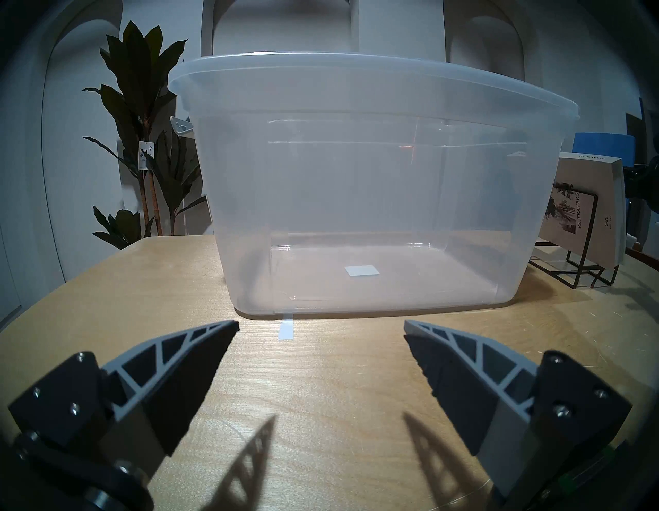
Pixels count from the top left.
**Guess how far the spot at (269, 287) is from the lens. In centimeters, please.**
Its depth is about 24.7 cm.

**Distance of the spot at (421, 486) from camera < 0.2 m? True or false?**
true

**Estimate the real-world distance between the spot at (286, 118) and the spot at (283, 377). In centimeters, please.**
About 19.8 cm, straight-line.

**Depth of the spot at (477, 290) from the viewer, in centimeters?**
Close to 26.9 cm.

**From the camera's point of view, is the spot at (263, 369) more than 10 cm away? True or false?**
true

